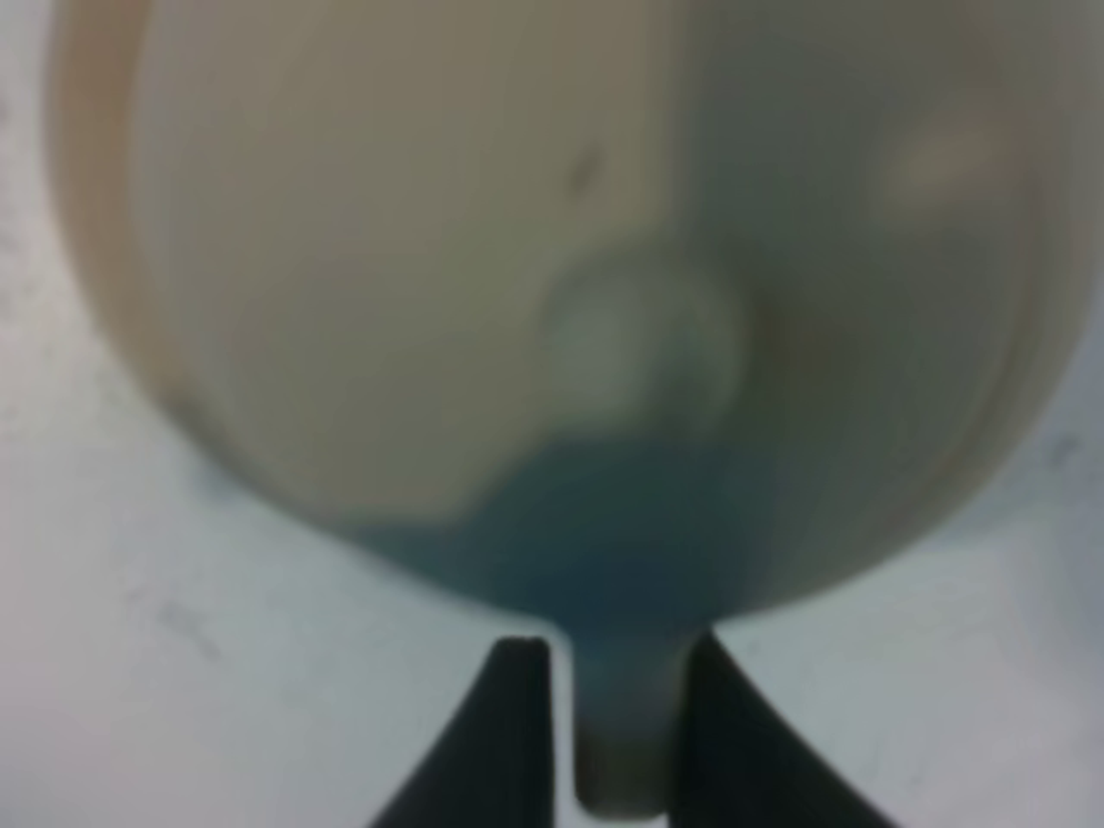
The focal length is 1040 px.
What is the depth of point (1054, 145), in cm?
14.2
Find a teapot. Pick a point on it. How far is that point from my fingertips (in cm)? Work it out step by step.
Where the fingertips would meet: at (588, 687), depth ≈ 12.0 cm
Teapot: at (432, 275), depth ≈ 13.9 cm
Ahead = object depth - fingertip depth = 13.9 - 12.0 = 1.9 cm
Right of the fingertips ≈ -2.0 cm
Down from the fingertips ≈ -5.0 cm
Straight-line distance = √(ahead² + right² + down²) = √(1.9² + (-2.0)² + (-5.0)²) = 5.7 cm
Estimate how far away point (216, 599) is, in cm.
15.4
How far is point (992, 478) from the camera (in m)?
0.16
